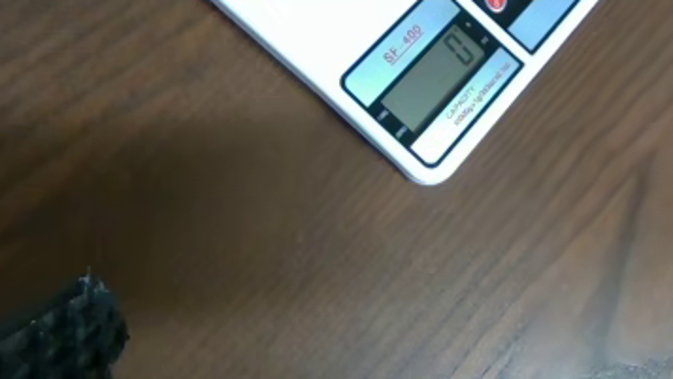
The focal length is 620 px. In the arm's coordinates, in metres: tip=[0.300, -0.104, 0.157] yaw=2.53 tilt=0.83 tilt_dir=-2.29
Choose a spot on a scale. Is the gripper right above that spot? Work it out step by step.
Scale: pixel (417, 23)
Going straight down, the gripper lands at: (360, 329)
Error right in the image ≈ 0.020 m
Error up in the image ≈ 0.129 m
Image right, in the arm's axes = (cos(yaw), sin(yaw)) = (cos(2.53), sin(2.53)) = (-0.819, 0.574)
Image up, in the arm's axes = (-sin(yaw), cos(yaw)) = (-0.574, -0.819)
Move = error right × image right + error up × image up = 0.020 × (-0.819, 0.574) + 0.129 × (-0.574, -0.819) = (-0.090, -0.094) m
Goal = tip + move = (0.300, -0.104) + (-0.090, -0.094) = (0.210, -0.198) m
Length of the move = √((-0.090)² + (-0.094)²) = 0.130 m
Lined up (within 0.02 m)? 0.130 ≥ 0.02, so no
